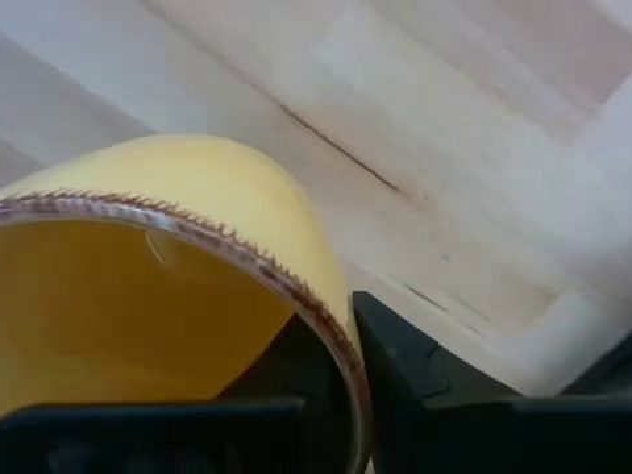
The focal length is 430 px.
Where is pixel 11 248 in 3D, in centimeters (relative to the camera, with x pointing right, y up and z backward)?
(-7.2, -0.3, -9.9)

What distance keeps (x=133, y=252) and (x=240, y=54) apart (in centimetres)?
9.1

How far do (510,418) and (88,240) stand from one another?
11.7 cm

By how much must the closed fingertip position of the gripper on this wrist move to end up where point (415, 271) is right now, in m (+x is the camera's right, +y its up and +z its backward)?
(0.037, 0.002, -0.091)

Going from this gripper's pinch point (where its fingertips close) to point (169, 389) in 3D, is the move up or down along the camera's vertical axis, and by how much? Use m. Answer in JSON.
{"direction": "down", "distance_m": 0.026}

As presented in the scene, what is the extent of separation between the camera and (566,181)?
0.586 ft

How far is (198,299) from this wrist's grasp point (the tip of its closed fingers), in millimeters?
59

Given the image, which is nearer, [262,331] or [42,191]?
[42,191]

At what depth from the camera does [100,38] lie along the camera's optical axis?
0.176 metres

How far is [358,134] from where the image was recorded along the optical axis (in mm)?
180

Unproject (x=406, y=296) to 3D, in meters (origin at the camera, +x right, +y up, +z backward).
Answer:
(0.043, -0.029, -0.205)

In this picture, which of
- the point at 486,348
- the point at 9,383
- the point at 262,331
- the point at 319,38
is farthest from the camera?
the point at 486,348

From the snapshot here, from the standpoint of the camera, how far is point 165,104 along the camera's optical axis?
0.601 feet

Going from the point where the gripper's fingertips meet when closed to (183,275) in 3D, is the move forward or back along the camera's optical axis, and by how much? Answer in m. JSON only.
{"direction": "forward", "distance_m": 0.036}

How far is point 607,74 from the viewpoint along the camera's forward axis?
0.162 meters

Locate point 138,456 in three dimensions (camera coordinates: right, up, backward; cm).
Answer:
(-1.5, -1.8, -3.5)

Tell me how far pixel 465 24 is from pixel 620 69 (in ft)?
0.201

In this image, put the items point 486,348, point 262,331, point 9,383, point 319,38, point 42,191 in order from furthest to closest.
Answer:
point 486,348, point 319,38, point 262,331, point 9,383, point 42,191

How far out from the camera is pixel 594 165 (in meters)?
0.175

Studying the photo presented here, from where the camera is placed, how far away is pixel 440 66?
16.7cm

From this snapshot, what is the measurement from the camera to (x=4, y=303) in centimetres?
10.2

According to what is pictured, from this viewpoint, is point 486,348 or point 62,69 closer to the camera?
point 62,69

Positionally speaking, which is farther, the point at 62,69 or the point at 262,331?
the point at 62,69

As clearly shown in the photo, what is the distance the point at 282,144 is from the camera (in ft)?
0.606

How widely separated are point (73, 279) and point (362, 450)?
92 millimetres

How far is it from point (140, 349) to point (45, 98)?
0.131 metres

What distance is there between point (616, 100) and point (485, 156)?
5.2 cm
